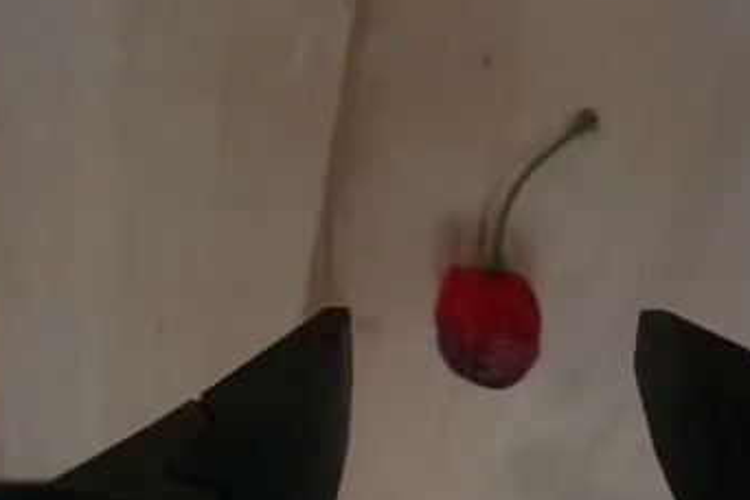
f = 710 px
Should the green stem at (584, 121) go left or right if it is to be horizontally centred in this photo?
left

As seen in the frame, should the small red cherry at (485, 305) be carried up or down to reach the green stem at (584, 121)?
up

